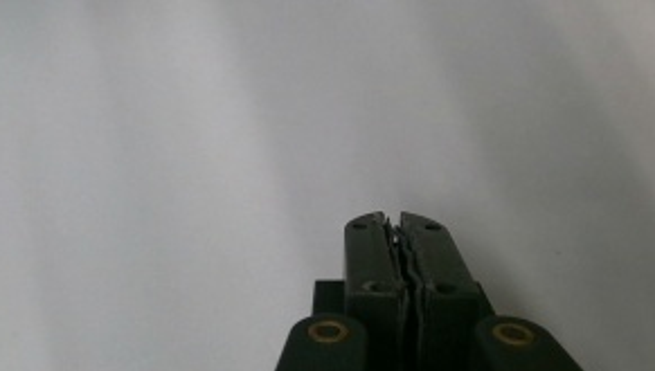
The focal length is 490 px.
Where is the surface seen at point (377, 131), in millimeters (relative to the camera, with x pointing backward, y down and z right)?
(-154, -17, 16)

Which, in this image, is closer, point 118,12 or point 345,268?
point 345,268

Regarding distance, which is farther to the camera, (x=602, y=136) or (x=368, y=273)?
(x=602, y=136)

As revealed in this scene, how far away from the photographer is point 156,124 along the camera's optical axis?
16.9 centimetres

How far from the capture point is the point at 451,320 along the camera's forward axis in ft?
0.239

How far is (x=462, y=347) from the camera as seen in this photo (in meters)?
0.073

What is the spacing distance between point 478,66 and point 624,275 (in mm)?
75

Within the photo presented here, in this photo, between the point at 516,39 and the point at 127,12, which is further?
the point at 127,12

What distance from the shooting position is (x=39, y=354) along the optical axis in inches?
5.86

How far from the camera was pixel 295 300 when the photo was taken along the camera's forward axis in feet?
0.461

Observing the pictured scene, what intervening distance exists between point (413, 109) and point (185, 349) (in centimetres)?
10.0

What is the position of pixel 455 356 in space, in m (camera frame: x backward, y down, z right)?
(-0.073, 0.026, 0.020)

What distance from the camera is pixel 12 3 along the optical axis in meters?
0.197

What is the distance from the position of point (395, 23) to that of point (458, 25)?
2.1 cm

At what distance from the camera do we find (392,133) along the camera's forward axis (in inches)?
6.00

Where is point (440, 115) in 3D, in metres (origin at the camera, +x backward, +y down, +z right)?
(-0.152, -0.021, 0.035)

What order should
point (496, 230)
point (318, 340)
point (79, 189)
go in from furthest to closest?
point (79, 189) → point (496, 230) → point (318, 340)

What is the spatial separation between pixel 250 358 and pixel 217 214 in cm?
4.5

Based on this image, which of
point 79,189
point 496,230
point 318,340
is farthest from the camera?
point 79,189

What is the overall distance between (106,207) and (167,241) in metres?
0.025

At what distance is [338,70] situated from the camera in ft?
0.536

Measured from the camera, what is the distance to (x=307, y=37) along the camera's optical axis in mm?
170

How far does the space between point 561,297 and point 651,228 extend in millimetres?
31
